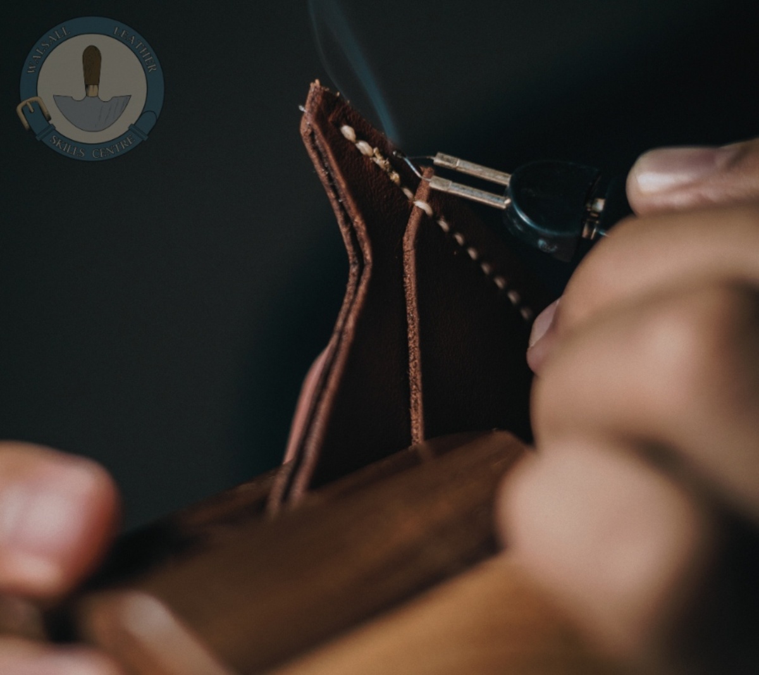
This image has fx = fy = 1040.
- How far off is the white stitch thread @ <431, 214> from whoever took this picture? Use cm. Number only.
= 18.6
